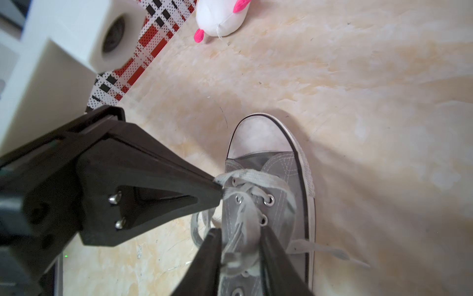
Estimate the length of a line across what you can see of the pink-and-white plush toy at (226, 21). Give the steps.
Physical size ~ 9.4 cm
Edge pixels: (196, 21), (243, 21)
Size in pixels = 243 - 196 = 47 px
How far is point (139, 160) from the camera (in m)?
0.095
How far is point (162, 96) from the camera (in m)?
0.381
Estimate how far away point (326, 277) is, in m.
0.137
